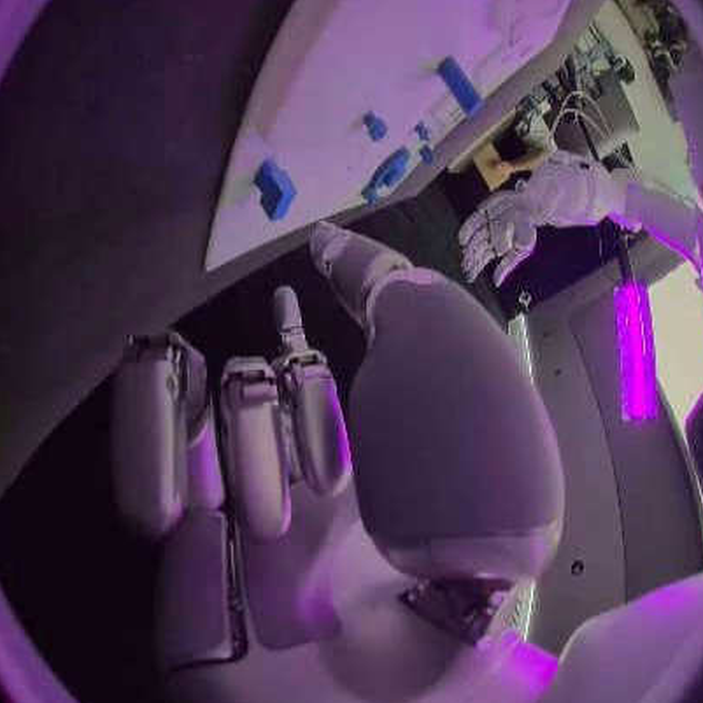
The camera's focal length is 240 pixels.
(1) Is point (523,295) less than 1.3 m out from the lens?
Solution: No
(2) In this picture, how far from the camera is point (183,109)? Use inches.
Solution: Around 2.4 in
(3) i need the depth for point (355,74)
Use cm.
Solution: Around 8.6 cm
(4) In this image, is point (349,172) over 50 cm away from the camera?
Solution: No
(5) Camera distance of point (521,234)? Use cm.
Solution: Around 32.0 cm
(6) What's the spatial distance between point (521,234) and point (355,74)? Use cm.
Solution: Around 37.4 cm
